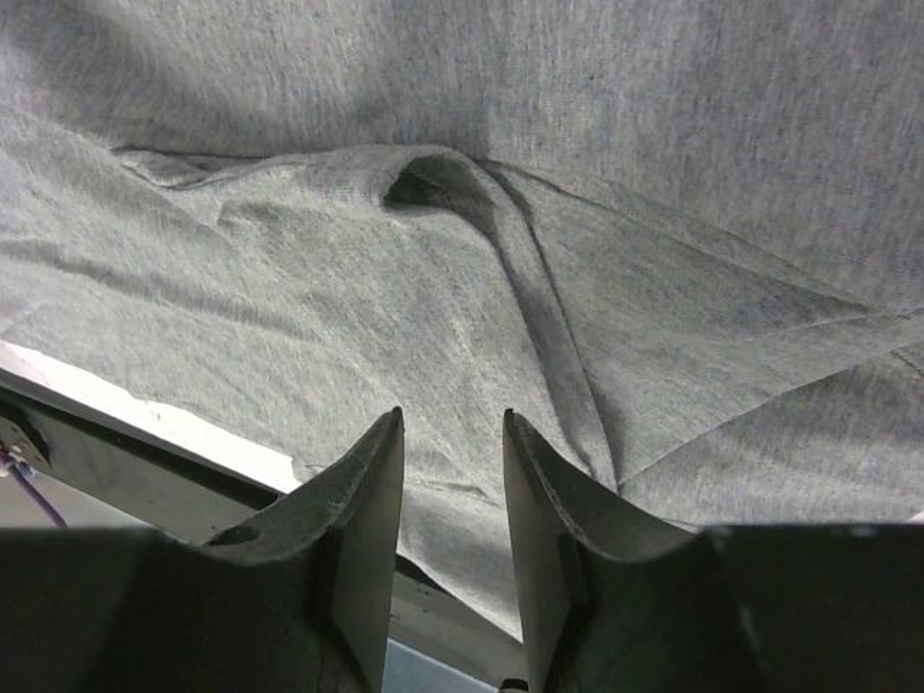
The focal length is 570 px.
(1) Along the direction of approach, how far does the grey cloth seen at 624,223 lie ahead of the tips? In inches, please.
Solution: 1.2 inches
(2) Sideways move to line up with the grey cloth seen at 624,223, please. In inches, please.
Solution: 1.7 inches right
